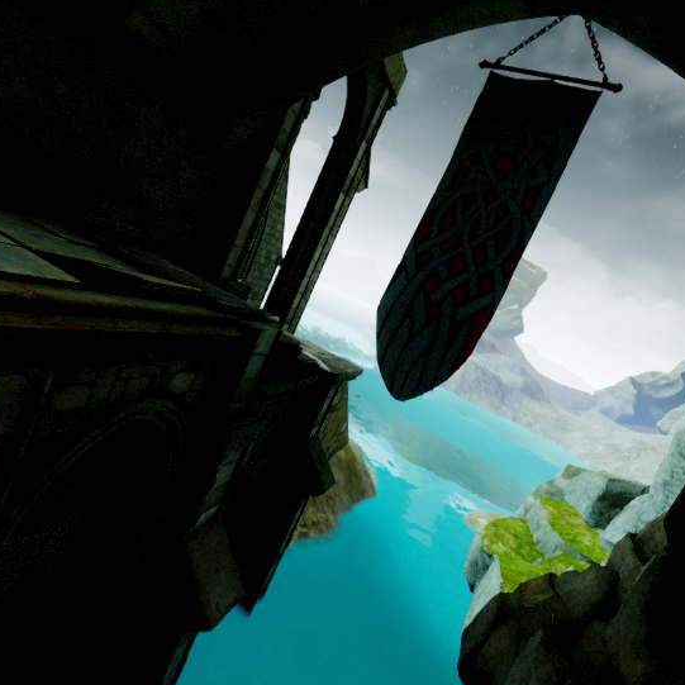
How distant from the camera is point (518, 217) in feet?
19.0

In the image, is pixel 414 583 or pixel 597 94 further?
pixel 414 583

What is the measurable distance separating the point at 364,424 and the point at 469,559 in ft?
104

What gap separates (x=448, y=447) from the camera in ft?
137

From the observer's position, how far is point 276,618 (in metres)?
9.15

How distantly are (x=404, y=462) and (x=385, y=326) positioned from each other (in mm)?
16884

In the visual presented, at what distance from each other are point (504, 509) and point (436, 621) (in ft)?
42.6

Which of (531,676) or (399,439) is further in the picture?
(399,439)

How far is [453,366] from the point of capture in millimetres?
6049

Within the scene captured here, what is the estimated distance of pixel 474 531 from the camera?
16526 mm

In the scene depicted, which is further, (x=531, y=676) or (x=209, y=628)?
(x=531, y=676)

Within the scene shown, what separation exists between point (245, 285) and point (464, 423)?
1610 inches

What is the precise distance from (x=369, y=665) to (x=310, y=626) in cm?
154

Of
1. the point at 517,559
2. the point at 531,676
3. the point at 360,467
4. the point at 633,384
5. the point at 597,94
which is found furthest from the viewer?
the point at 633,384

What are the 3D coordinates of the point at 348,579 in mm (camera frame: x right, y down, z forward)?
(178, 6464, 11288)

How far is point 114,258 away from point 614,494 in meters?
14.9

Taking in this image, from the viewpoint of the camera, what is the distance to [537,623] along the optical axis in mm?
7013

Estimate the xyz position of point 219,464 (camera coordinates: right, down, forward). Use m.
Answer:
(-1.44, 1.42, 4.82)

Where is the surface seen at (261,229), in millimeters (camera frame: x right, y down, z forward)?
(-3082, -4306, 15350)

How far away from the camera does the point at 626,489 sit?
1271cm

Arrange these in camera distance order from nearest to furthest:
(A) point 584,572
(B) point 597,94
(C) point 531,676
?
(B) point 597,94
(C) point 531,676
(A) point 584,572

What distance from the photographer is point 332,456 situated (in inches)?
560

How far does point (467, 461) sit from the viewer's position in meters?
41.0
